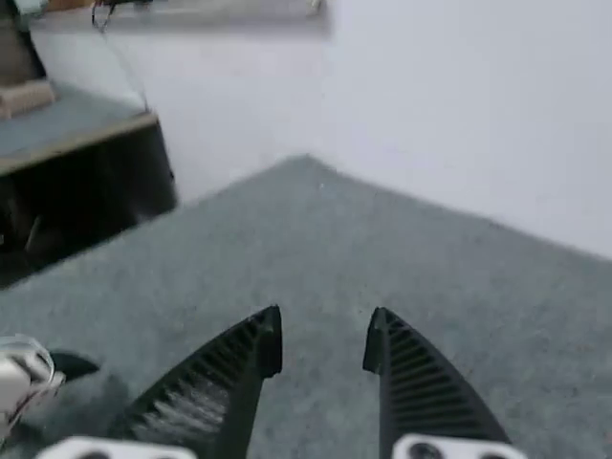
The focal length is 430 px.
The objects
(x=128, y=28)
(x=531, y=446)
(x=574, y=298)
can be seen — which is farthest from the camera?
(x=128, y=28)

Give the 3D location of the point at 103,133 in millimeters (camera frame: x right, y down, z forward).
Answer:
(-521, -242, 1148)

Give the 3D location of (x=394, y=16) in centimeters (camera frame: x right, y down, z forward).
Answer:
(9.9, -22.4, 46.8)

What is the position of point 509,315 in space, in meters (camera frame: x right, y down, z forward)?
(0.171, 0.074, 0.361)

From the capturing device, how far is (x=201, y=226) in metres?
0.553

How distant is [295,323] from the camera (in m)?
0.395

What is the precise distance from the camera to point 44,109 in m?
1.330

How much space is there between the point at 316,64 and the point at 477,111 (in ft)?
0.759

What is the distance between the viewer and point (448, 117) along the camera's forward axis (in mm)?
491

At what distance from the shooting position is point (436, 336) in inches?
14.05

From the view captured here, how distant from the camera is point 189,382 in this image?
0.300ft

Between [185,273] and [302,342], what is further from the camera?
[185,273]

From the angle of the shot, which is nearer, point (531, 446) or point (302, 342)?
point (531, 446)

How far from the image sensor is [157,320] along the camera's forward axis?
434mm

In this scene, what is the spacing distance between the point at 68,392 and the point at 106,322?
0.255 ft

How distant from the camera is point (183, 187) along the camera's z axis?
1182mm

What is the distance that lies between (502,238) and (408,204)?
4.50 inches

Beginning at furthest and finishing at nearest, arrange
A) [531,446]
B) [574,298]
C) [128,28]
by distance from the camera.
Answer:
1. [128,28]
2. [574,298]
3. [531,446]

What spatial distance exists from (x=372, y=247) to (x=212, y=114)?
545 mm

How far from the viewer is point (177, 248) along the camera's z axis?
52.5 centimetres

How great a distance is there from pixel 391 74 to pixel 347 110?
93 mm

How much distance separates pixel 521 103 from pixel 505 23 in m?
0.077
